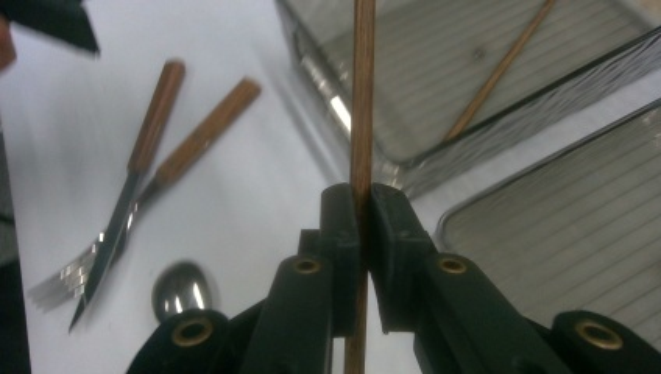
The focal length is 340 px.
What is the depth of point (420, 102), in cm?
24.9
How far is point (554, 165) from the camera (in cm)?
22.4
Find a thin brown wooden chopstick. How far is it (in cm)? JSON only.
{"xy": [474, 106], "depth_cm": 24.0}
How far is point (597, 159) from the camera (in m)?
0.223
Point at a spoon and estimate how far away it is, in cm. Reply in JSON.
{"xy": [180, 292], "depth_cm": 21.4}
